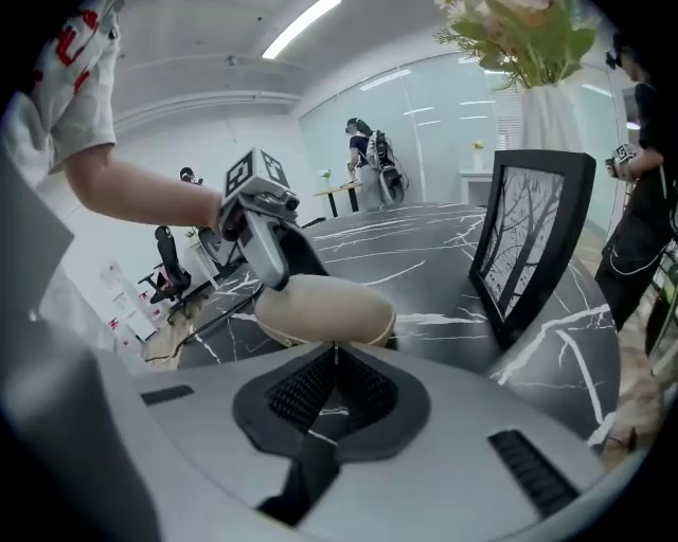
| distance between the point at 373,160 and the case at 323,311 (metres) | 2.13 |
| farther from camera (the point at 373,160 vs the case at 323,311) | point at 373,160 |
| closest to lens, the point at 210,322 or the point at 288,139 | point at 210,322 |
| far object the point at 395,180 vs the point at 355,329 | point at 395,180 |
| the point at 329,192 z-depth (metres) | 2.09 |
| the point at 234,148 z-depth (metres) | 2.20 |
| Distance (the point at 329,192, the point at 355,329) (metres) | 2.24 |
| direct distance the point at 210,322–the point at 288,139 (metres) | 3.91 |
